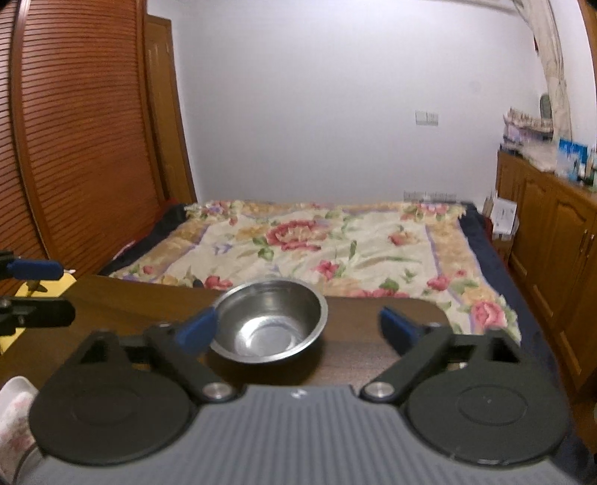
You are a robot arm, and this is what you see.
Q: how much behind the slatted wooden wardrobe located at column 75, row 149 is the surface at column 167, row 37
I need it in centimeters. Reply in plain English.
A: It's 88.9 cm deeper.
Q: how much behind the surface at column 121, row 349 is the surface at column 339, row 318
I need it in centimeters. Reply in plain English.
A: It's 25.4 cm deeper.
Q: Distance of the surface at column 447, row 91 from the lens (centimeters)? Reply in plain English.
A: Maybe 152.6 cm.
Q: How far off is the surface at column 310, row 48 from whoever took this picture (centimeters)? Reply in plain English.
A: That's 161.4 cm.
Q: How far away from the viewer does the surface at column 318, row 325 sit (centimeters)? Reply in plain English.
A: The camera is 25.3 cm from the surface at column 318, row 325.
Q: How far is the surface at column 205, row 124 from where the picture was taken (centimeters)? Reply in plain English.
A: Depth: 205.9 cm.
